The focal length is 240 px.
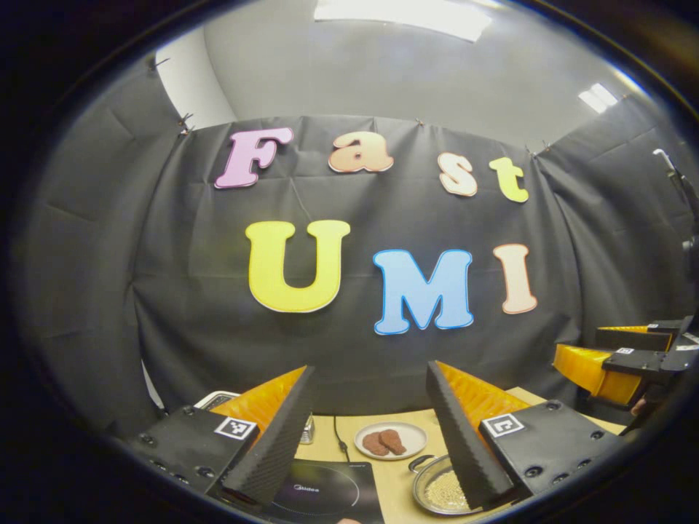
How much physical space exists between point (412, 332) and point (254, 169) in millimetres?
882

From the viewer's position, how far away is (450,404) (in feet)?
0.281

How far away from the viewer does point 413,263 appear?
70.5 centimetres

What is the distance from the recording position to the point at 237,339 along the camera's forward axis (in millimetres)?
626

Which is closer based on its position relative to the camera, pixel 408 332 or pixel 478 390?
pixel 478 390

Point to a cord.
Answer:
[341, 442]

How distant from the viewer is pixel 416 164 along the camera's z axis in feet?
2.743

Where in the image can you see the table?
[396, 473]

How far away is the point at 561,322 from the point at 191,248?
4.838 feet

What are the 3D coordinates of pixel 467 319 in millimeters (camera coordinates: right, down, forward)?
(378, 214, 662)

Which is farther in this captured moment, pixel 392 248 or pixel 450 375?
pixel 392 248

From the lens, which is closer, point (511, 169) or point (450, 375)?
point (450, 375)

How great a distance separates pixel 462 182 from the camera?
2.676ft

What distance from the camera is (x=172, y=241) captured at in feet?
2.157

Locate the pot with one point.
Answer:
[443,491]

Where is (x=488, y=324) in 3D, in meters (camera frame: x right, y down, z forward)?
(0.466, 0.239, 0.656)

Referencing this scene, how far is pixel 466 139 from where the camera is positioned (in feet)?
3.089

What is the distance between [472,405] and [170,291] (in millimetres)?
862

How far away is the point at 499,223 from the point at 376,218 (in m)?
0.499

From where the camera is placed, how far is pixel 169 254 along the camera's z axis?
2.110 ft
